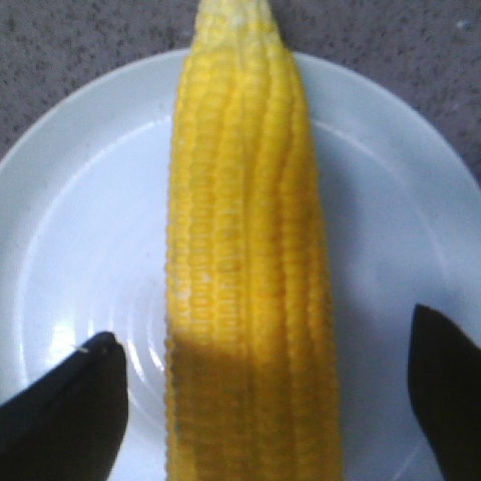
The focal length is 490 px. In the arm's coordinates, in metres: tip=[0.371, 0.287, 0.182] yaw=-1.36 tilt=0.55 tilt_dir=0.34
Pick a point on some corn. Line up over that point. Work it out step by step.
Corn: at (246, 251)
Spot straight below the gripper: (276, 361)
Gap right in the picture ≈ -0.007 m
Gap up in the picture ≈ 0.027 m
Picture right, in the arm's axes = (cos(yaw), sin(yaw)) = (cos(-1.36), sin(-1.36)) = (0.209, -0.978)
Picture up, in the arm's axes = (-sin(yaw), cos(yaw)) = (0.978, 0.209)
Move = gap right × picture right + gap up × picture up = -0.007 × (0.209, -0.978) + 0.027 × (0.978, 0.209) = (0.025, 0.012) m
New position = tip + move = (0.371, 0.287) + (0.025, 0.012) = (0.396, 0.299) m
Distance to move = √(0.025² + 0.012²) = 0.028 m
Lined up before the move (within 0.02 m)? 0.028 ≥ 0.02, so no
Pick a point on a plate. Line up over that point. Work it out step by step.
Plate: at (74, 229)
Spot straight below the gripper: (276, 361)
Gap right in the picture ≈ -0.075 m
Gap up in the picture ≈ 0.044 m
Picture right, in the arm's axes = (cos(yaw), sin(yaw)) = (cos(-1.36), sin(-1.36)) = (0.209, -0.978)
Picture up, in the arm's axes = (-sin(yaw), cos(yaw)) = (0.978, 0.209)
Move = gap right × picture right + gap up × picture up = -0.075 × (0.209, -0.978) + 0.044 × (0.978, 0.209) = (0.027, 0.083) m
New position = tip + move = (0.371, 0.287) + (0.027, 0.083) = (0.398, 0.370) m
Distance to move = √(0.027² + 0.083²) = 0.087 m
Lined up before the move (within 0.02 m)? 0.087 ≥ 0.02, so no
